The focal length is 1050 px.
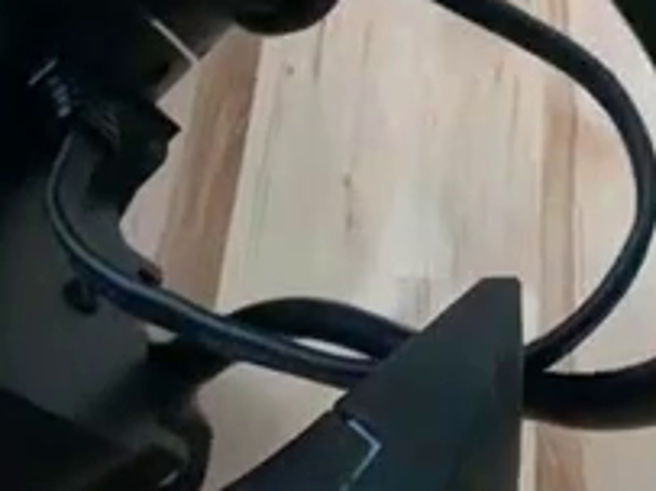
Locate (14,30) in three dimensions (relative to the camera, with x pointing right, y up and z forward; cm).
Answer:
(-4.1, 2.9, 15.0)

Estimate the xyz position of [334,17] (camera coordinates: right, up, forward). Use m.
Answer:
(0.003, 0.074, 0.341)

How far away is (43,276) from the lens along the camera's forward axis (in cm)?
14.7

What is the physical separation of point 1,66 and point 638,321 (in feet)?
0.68

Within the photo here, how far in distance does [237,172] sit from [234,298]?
39 mm

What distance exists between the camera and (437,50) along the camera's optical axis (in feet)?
1.11

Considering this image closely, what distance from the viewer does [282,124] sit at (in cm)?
32.5

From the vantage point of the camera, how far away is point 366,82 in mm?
332

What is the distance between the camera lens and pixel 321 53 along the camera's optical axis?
335mm

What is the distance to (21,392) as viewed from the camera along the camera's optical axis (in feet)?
0.42

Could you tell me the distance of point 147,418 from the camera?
5.85 inches

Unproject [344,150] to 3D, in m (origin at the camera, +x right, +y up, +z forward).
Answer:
(0.006, 0.029, 0.322)

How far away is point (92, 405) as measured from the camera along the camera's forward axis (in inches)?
5.40

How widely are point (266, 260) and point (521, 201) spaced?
0.254 feet

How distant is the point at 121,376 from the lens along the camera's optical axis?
5.84 inches

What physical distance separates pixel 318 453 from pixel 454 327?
24 millimetres
